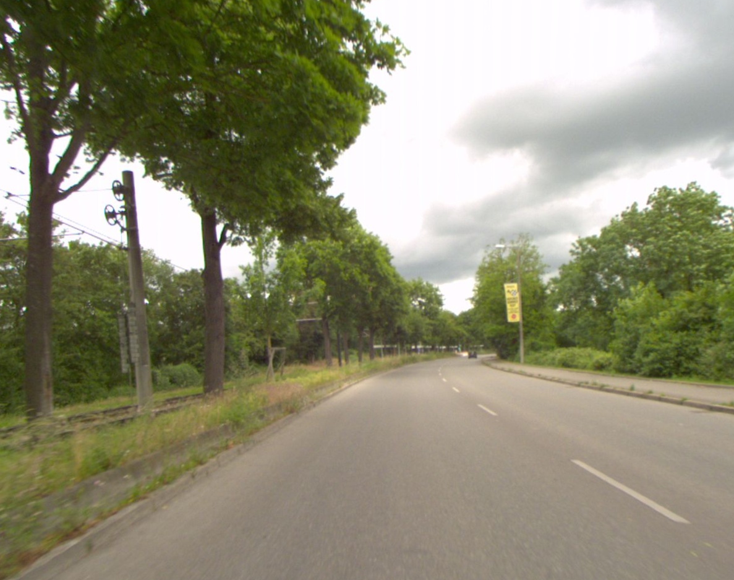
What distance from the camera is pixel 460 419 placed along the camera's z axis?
45.5 feet

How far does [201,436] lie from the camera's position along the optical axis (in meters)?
9.03

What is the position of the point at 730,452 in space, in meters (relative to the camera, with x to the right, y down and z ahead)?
(5.61, 2.50, 8.23)

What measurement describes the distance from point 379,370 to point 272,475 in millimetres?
39360

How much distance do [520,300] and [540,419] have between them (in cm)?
4137

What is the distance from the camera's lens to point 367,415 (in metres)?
15.4

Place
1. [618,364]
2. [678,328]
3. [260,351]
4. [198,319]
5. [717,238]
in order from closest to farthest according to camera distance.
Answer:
[678,328] < [618,364] < [717,238] < [198,319] < [260,351]

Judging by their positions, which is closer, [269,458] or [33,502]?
[33,502]

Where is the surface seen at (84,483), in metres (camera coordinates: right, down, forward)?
(-2.95, 2.03, 5.79)

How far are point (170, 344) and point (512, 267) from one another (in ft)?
117

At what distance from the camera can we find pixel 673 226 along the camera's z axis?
43.2 metres

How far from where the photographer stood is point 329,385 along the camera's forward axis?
79.5 ft

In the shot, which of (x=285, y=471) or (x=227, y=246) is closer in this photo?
(x=285, y=471)

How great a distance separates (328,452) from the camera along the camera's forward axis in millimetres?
9765

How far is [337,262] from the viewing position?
36938 millimetres

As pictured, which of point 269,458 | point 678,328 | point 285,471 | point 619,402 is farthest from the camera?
point 678,328

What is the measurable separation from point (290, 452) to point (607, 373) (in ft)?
71.7

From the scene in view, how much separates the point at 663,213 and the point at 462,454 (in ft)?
141

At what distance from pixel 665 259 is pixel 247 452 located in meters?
41.1

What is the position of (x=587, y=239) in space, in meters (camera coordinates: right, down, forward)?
(20.49, -4.49, 52.36)

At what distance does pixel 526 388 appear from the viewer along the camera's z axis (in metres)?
23.9

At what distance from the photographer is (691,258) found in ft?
142

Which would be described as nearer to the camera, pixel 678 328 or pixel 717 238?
pixel 678 328
